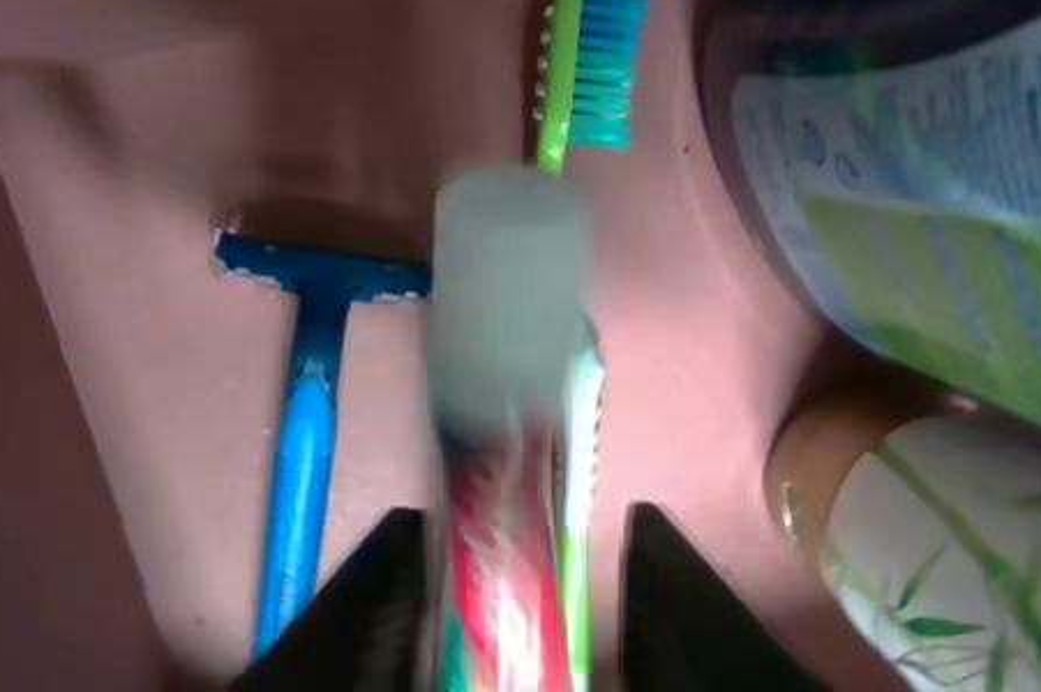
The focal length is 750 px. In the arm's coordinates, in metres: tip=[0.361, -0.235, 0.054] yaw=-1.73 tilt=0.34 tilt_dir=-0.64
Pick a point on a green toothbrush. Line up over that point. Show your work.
Green toothbrush: pixel (585, 70)
Going straight down, the gripper lands at: (498, 543)
Offset right in the image ~ 0.024 m
Offset up in the image ~ 0.065 m
Image right, in the arm's axes = (cos(yaw), sin(yaw)) = (cos(-1.73), sin(-1.73)) = (-0.159, -0.987)
Image up, in the arm's axes = (-sin(yaw), cos(yaw)) = (0.987, -0.159)
Move = offset right * image right + offset up * image up = 0.024 * (-0.159, -0.987) + 0.065 * (0.987, -0.159) = (0.060, -0.034) m
Goal = tip + move = (0.361, -0.235) + (0.060, -0.034) = (0.421, -0.269) m
Distance to move = sqrt(0.060**2 + (-0.034)**2) = 0.069 m
Lined up already (within 0.02 m)? 0.069 >= 0.02, so no
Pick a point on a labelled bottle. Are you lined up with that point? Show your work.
Labelled bottle: pixel (984, 229)
Going straight down, the gripper lands at: (498, 543)
Offset right in the image ~ 0.055 m
Offset up in the image ~ 0.041 m
Image right, in the arm's axes = (cos(yaw), sin(yaw)) = (cos(-1.73), sin(-1.73)) = (-0.159, -0.987)
Image up, in the arm's axes = (-sin(yaw), cos(yaw)) = (0.987, -0.159)
Move = offset right * image right + offset up * image up = 0.055 * (-0.159, -0.987) + 0.041 * (0.987, -0.159) = (0.032, -0.061) m
Goal = tip + move = (0.361, -0.235) + (0.032, -0.061) = (0.393, -0.296) m
Distance to move = sqrt(0.032**2 + (-0.061)**2) = 0.069 m
Lined up (within 0.02 m)? 0.069 >= 0.02, so no
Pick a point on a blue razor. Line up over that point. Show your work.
Blue razor: pixel (310, 437)
Going straight down, the gripper lands at: (498, 543)
Offset right in the image ~ -0.028 m
Offset up in the image ~ -0.006 m (as if seen from straight overhead; perspective puts the point's pixel above the landing spot)
Image right, in the arm's axes = (cos(yaw), sin(yaw)) = (cos(-1.73), sin(-1.73)) = (-0.159, -0.987)
Image up, in the arm's axes = (-sin(yaw), cos(yaw)) = (0.987, -0.159)
Move = offset right * image right + offset up * image up = -0.028 * (-0.159, -0.987) + (-0.006) * (0.987, -0.159) = (-0.001, 0.029) m
Goal = tip + move = (0.361, -0.235) + (-0.001, 0.029) = (0.360, -0.206) m
Distance to move = sqrt((-0.001)**2 + 0.029**2) = 0.029 m
Lined up already (within 0.02 m)? 0.029 >= 0.02, so no
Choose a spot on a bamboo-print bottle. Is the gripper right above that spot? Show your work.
Bamboo-print bottle: pixel (1012, 552)
Going straight down, the gripper lands at: (498, 543)
Offset right in the image ~ 0.076 m
Offset up in the image ~ -0.008 m
Image right, in the arm's axes = (cos(yaw), sin(yaw)) = (cos(-1.73), sin(-1.73)) = (-0.159, -0.987)
Image up, in the arm's axes = (-sin(yaw), cos(yaw)) = (0.987, -0.159)
Move = offset right * image right + offset up * image up = 0.076 * (-0.159, -0.987) + (-0.008) * (0.987, -0.159) = (-0.020, -0.074) m
Goal = tip + move = (0.361, -0.235) + (-0.020, -0.074) = (0.341, -0.309) m
Distance to move = sqrt((-0.020)**2 + (-0.074)**2) = 0.077 m
Lined up (within 0.02 m)? 0.077 >= 0.02, so no
